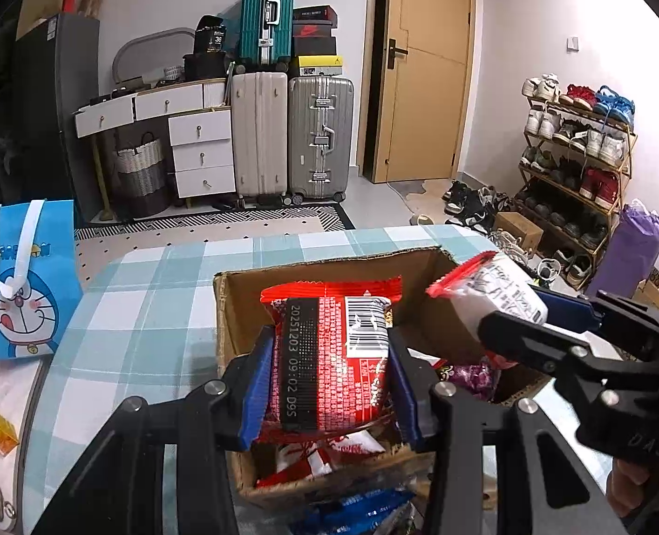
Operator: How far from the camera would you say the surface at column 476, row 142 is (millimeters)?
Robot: 2028 mm or so.
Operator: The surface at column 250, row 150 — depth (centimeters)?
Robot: Depth: 140.5 cm.
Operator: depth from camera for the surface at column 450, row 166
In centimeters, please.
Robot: Somewhere near 222.9 cm.
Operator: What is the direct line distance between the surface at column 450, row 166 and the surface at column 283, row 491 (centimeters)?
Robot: The distance is about 257.9 cm.
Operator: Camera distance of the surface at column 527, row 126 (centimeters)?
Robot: 116.9 cm or so.
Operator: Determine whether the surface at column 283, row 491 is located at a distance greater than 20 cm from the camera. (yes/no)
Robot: no
